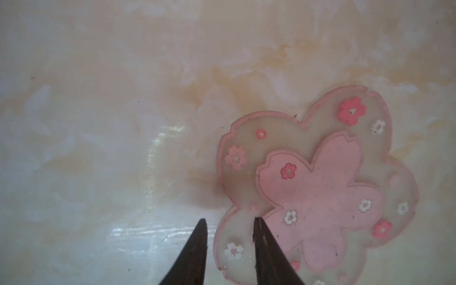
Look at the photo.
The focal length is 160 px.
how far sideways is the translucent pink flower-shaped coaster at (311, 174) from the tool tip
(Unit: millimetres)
right: 57
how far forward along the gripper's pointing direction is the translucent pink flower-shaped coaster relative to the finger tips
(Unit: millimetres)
25
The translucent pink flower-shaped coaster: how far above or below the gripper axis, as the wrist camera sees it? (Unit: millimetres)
up: 15
